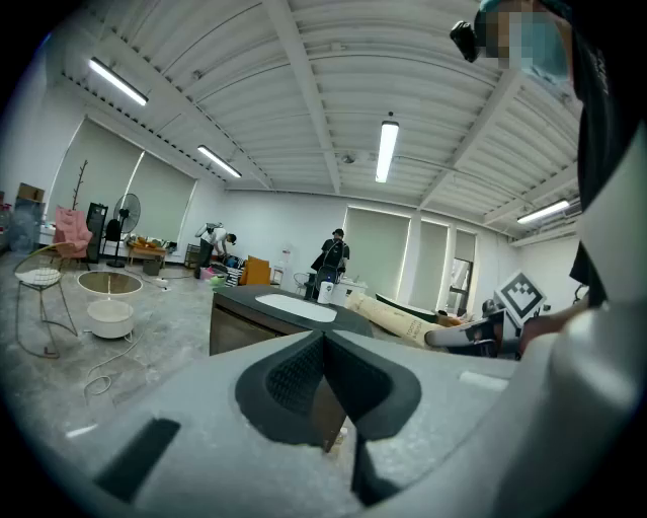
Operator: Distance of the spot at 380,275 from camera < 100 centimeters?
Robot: no
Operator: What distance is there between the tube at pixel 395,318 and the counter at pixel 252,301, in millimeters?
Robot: 710
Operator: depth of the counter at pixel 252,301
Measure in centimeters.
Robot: 75
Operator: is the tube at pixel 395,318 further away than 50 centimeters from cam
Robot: no
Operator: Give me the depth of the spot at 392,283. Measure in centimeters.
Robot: 329
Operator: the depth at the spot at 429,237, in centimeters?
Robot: 328
